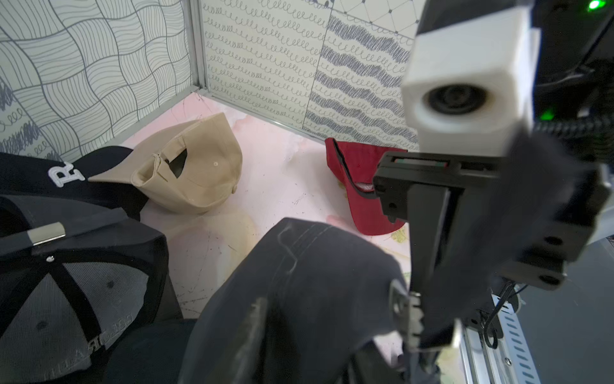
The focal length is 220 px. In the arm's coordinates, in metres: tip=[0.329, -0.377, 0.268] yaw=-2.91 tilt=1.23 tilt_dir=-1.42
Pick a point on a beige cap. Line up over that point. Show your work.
Beige cap: pixel (192, 166)
Going straight down, the gripper lands at: (263, 369)
Offset right in the picture: about -0.166 m
Offset up in the picture: about 0.275 m
Picture right, in the arm's axes = (cos(yaw), sin(yaw)) = (cos(-2.91), sin(-2.91)) = (-0.973, -0.230)
Picture up, in the arm's axes = (-sin(yaw), cos(yaw)) = (0.230, -0.973)
Move = offset right * picture right + offset up * picture up = -0.166 * (-0.973, -0.230) + 0.275 * (0.230, -0.973) = (0.225, -0.229) m
Target = tip + move = (0.329, -0.377) + (0.225, -0.229) = (0.554, -0.606) m
Distance to move = sqrt(0.225^2 + (-0.229)^2) = 0.321 m
Lined up to begin with (within 0.02 m)? 0.321 >= 0.02, so no
